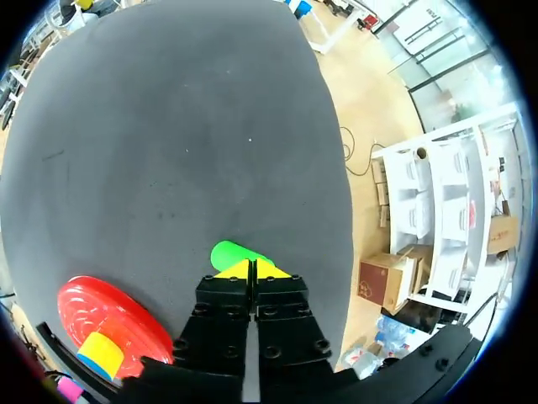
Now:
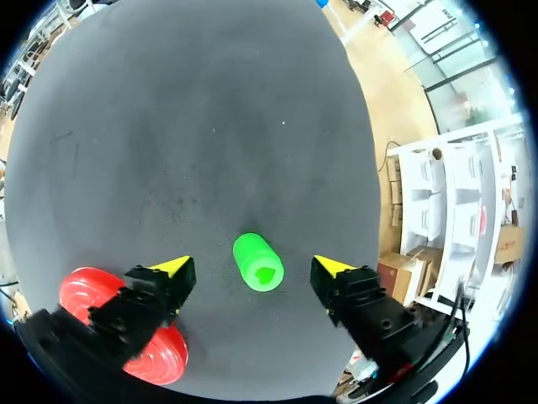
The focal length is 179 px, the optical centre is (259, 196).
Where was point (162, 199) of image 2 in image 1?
[147, 211]
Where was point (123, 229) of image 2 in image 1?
[112, 239]
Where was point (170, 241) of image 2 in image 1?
[155, 250]
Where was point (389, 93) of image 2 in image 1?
[372, 97]
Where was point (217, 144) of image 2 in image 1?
[194, 159]
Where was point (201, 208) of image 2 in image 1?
[182, 218]
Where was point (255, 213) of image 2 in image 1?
[232, 222]
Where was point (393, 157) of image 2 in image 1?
[378, 159]
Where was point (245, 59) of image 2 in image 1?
[220, 75]
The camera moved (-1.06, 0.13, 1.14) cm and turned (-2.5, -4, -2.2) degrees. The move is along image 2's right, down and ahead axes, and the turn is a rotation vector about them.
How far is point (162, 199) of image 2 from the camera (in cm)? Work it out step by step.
Same point in image 1: (147, 211)
Lens distortion: too large to triangulate
Depth by eye: about 12.5 cm
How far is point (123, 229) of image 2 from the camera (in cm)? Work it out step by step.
Same point in image 1: (112, 239)
Lens distortion: too large to triangulate
Depth by eye: about 11.7 cm
